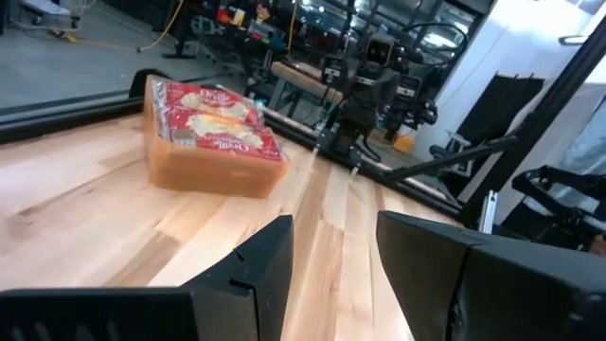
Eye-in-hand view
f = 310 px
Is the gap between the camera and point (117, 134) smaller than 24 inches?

Yes.

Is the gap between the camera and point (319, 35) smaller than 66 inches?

No.

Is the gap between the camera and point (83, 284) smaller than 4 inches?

No.

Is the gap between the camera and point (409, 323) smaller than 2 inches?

No.

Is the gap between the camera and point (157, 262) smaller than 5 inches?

No.

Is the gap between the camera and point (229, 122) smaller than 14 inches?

No.

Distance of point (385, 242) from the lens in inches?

4 inches.

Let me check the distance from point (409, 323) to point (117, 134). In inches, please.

19 inches.

